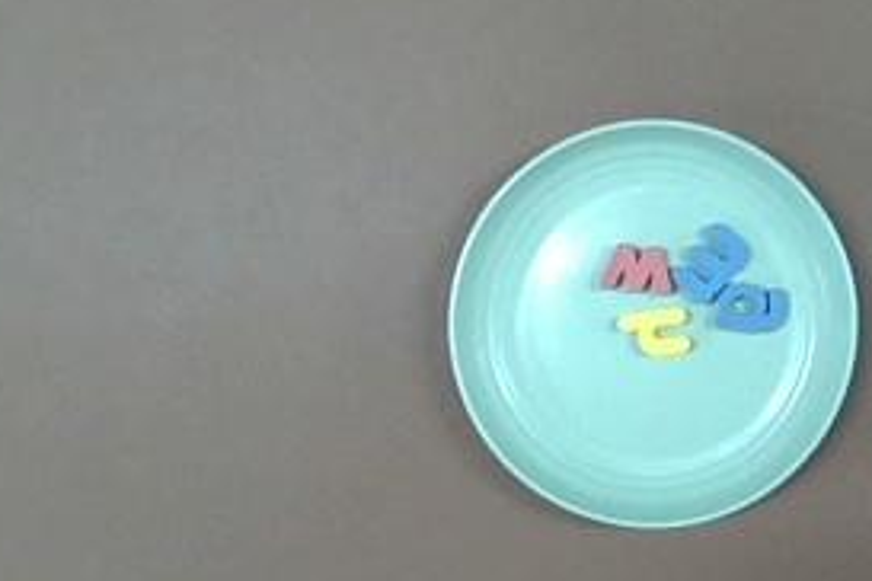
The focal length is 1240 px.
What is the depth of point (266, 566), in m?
0.653
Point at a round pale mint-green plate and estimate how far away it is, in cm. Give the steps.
Pixel: (653, 442)
Endpoints: (448, 324), (857, 324)
Size in the image = 857 - 448 = 409 px
True size ≈ 20.0 cm
Distance = focal length * true size / size in the image = 1240 * 20.0 / 409 = 60.6 cm
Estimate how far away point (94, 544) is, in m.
0.657
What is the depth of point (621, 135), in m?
0.600
